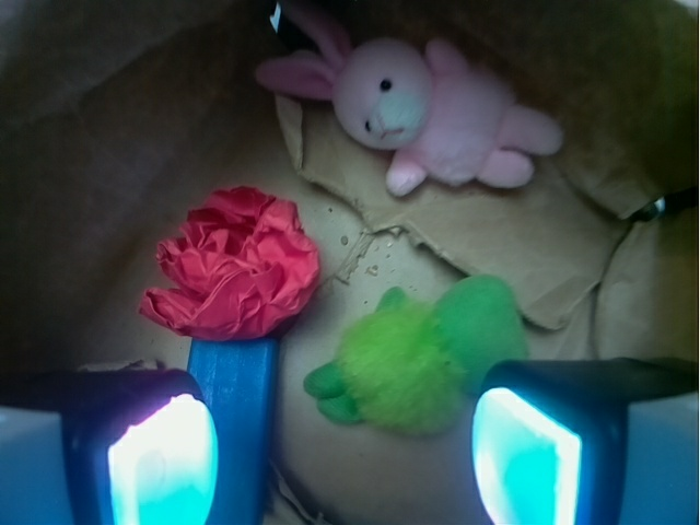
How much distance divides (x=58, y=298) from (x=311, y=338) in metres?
0.10

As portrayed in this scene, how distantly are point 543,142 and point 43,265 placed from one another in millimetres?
179

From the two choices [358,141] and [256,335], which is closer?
[256,335]

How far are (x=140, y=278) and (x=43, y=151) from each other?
58 mm

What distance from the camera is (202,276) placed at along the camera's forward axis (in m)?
0.10

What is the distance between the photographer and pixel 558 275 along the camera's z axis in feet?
0.42

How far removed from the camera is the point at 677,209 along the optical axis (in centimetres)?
11.0

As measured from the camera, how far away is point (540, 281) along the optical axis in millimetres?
129

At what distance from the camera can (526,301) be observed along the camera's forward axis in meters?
0.13

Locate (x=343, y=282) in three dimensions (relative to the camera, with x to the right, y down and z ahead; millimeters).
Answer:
(5, 6, 144)

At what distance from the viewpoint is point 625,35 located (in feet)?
0.29

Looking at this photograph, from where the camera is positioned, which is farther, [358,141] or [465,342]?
[358,141]

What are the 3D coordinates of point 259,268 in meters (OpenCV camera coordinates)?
(-0.020, 0.000, 0.099)

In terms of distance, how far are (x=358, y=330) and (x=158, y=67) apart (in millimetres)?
108

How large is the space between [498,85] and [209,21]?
98 millimetres

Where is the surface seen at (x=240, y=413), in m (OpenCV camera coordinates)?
(-0.030, 0.048, 0.117)

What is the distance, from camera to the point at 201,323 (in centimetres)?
9.5

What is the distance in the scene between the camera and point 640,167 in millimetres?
113

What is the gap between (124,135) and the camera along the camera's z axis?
0.403ft

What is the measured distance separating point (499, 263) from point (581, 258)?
0.107 feet
